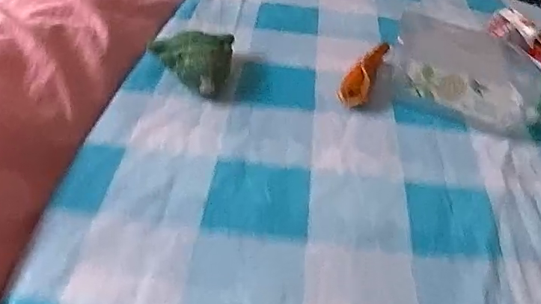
Q: Estimate the width of the crumpled green wrapper near [194, 58]: is it above 3 cm?
A. Yes
B. No
A: A.
Q: Which side of the crumpled green wrapper near [194, 58] is the orange wrapper near [362, 78] on in the image, left or right?
A. left
B. right
A: B.
